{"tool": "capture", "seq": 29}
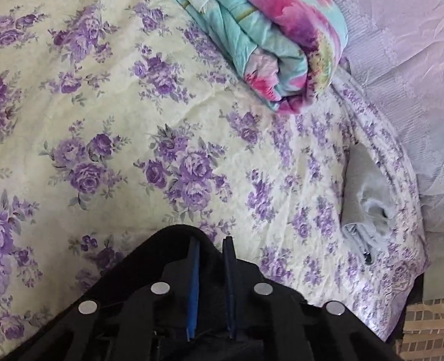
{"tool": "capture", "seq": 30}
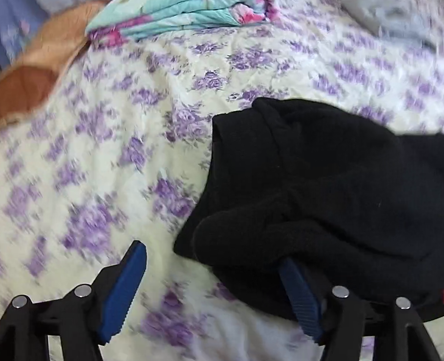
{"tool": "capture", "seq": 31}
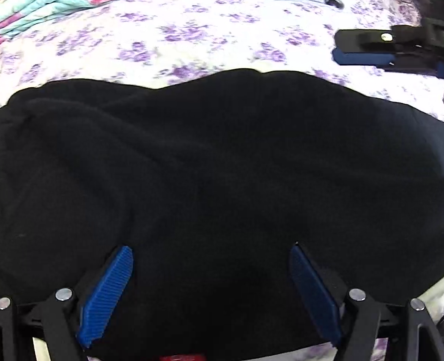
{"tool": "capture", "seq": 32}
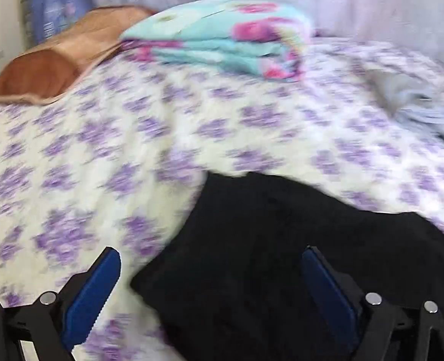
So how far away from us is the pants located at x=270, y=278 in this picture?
Around 145 mm
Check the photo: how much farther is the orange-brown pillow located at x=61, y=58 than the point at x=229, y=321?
Around 229 mm
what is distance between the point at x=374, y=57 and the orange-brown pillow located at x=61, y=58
Around 821 mm
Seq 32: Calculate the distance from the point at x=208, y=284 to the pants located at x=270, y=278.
Around 42 mm
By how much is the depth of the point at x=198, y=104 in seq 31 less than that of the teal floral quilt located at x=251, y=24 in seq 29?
64 mm
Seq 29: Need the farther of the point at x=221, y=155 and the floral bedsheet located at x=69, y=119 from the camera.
The point at x=221, y=155
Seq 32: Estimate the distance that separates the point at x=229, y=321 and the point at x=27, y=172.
Around 301 mm
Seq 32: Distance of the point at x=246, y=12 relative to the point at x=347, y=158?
Around 402 mm
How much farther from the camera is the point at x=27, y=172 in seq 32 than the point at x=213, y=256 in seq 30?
113 mm
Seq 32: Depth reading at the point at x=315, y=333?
Around 120 mm
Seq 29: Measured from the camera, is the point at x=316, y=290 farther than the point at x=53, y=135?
Yes
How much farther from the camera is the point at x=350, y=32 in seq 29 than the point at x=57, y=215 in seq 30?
255 mm
